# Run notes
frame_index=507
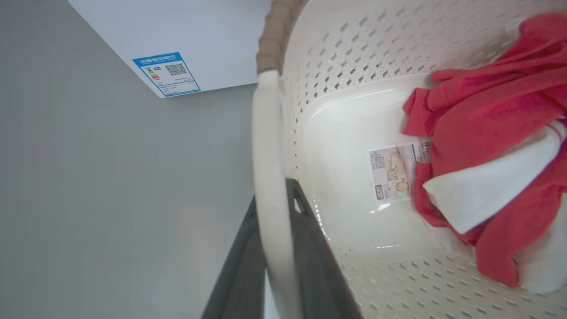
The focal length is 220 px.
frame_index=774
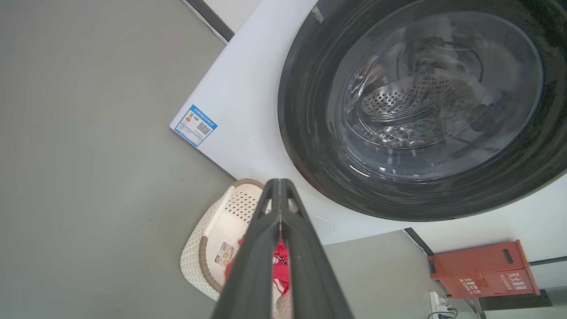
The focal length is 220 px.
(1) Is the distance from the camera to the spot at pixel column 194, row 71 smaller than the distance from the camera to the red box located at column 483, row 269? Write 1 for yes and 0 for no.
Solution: 1
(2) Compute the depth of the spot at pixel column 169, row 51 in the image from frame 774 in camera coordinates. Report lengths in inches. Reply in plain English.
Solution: Around 26 in.
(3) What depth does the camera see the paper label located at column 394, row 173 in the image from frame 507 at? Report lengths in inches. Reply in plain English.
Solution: Approximately 10 in.
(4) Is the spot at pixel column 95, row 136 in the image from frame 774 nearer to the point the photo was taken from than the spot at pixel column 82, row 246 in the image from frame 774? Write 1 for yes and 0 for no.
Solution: 0
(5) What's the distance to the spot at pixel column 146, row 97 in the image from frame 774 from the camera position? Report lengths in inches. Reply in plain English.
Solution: I'd estimate 21 in.
